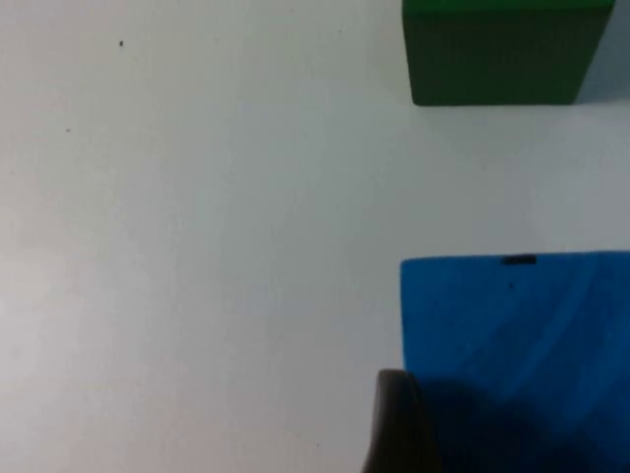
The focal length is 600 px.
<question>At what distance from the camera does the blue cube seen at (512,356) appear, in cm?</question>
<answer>11.9 centimetres</answer>
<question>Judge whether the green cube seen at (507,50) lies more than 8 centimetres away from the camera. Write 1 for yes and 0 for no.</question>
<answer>1</answer>
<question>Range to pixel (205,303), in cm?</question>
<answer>20.4 centimetres</answer>
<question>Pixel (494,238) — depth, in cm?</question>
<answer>18.7 centimetres</answer>
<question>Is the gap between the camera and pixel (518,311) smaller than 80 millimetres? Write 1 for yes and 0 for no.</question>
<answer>0</answer>
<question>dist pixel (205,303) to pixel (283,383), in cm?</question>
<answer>3.9 centimetres</answer>
